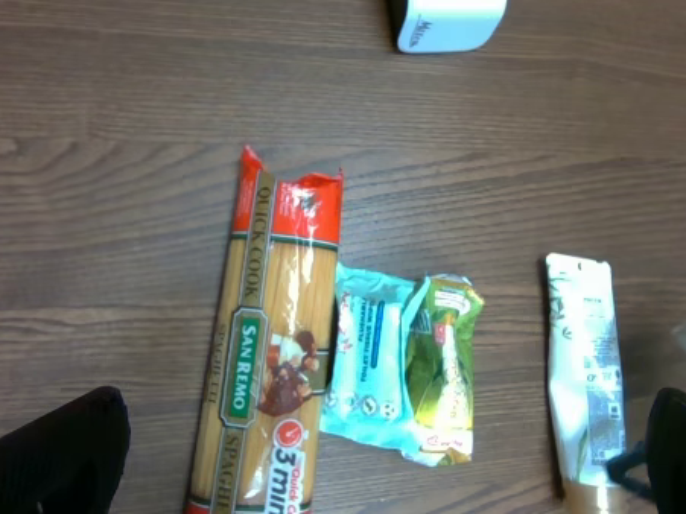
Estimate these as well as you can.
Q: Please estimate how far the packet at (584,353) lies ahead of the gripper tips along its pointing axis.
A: Estimated 26.4 cm.
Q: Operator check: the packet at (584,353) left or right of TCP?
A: Easy: right.
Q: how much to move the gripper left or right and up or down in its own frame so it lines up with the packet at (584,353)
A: Move 17.5 cm to the right and 19.8 cm down.
